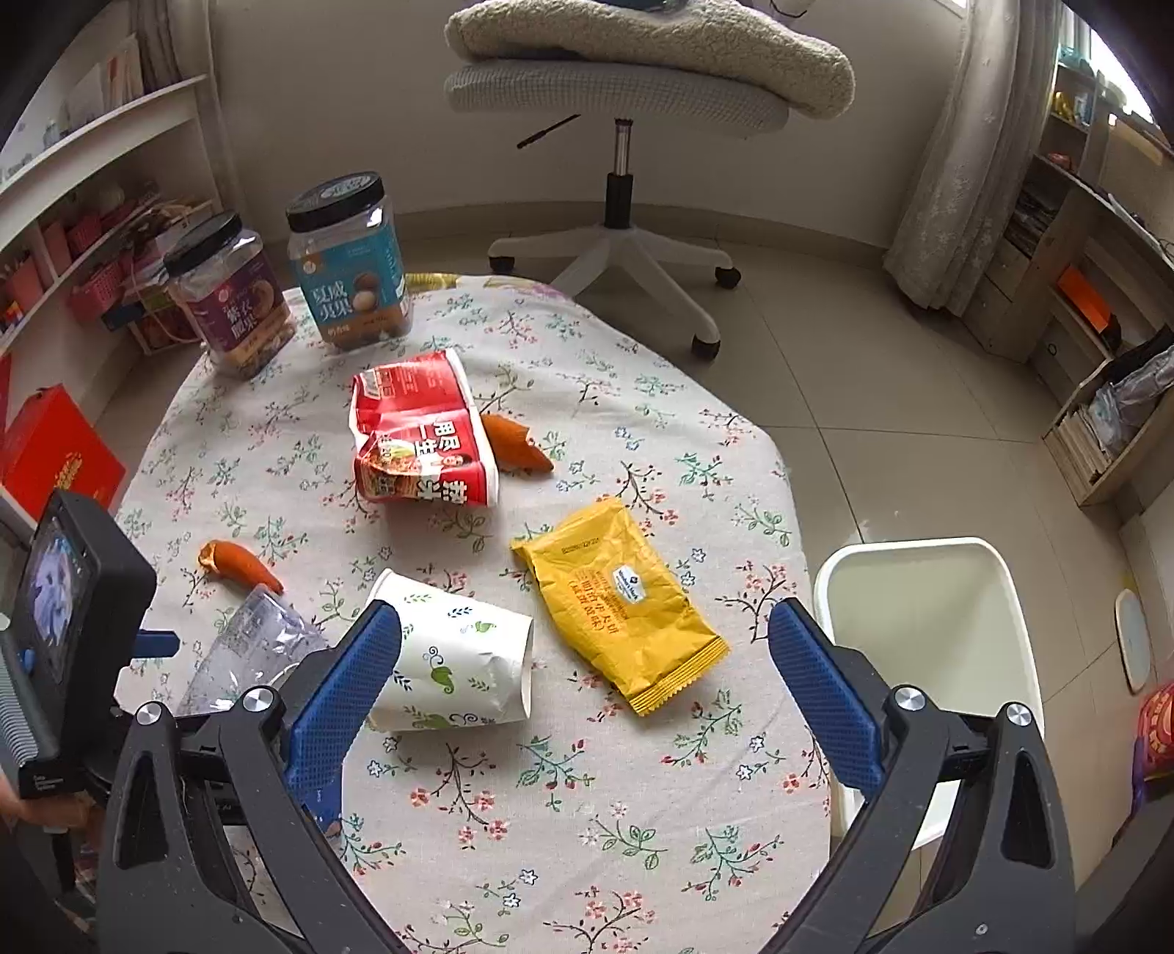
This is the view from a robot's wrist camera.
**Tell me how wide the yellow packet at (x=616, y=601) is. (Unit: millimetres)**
Roughly 72 millimetres.

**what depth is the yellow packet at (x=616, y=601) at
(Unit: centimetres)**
Roughly 25 centimetres.

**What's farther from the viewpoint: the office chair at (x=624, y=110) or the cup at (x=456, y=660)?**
The office chair.

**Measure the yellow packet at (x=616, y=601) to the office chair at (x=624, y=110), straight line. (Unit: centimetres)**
Roughly 57 centimetres.

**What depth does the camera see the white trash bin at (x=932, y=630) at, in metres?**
Roughly 0.33 metres.

